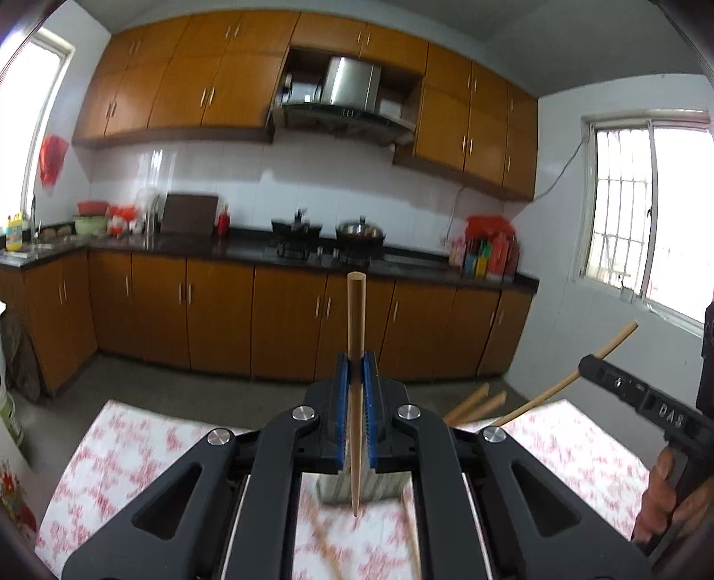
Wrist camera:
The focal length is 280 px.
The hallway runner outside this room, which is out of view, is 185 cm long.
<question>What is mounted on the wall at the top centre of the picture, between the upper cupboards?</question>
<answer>It is a range hood.</answer>
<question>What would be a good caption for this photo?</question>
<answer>A gripper holds a wooden stick upright over a patterned table in a kitchen.</answer>
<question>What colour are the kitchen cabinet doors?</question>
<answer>Brown</answer>
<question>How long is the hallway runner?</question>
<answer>The hallway runner is 185 cm long.</answer>
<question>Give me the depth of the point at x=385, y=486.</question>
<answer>about 0.32 m</answer>
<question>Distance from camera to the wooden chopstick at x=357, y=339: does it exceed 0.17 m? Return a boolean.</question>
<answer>false</answer>
